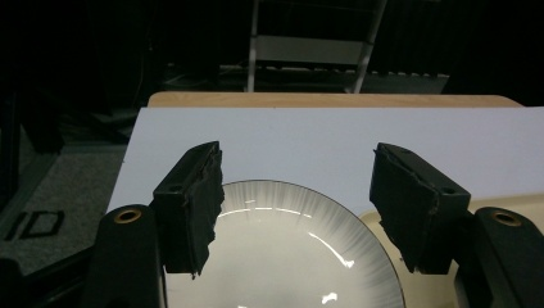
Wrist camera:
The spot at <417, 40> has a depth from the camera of 2.26 m.
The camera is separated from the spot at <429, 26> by 2.20 m.
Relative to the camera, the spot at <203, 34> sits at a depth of 1.51 m.
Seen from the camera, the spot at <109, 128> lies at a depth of 1.28 m.
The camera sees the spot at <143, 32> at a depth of 1.28 m.
